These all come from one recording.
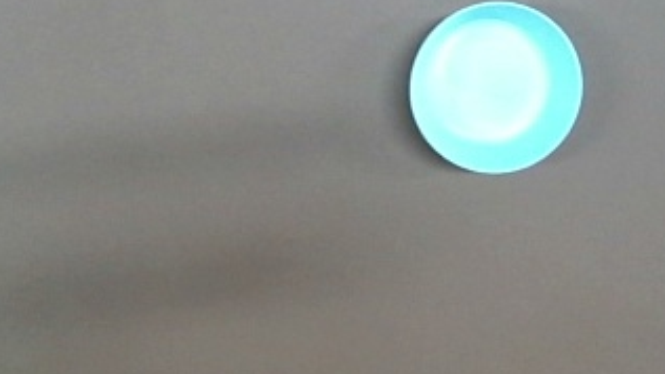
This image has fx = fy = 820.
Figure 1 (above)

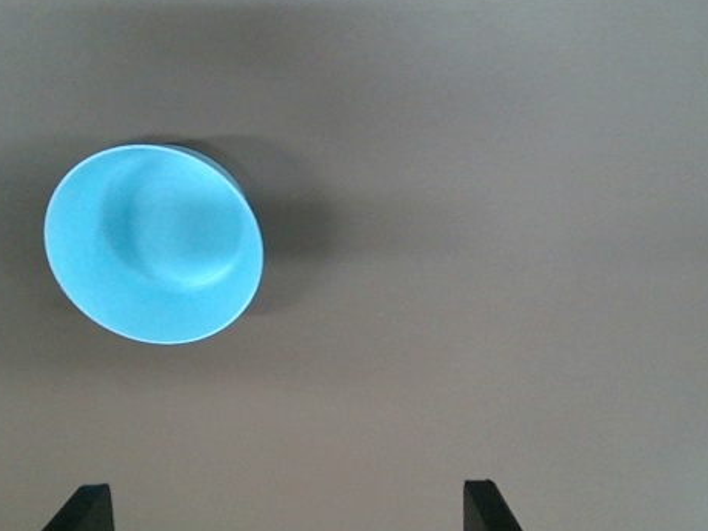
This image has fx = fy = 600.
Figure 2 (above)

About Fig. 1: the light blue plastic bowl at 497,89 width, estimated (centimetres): 12.3
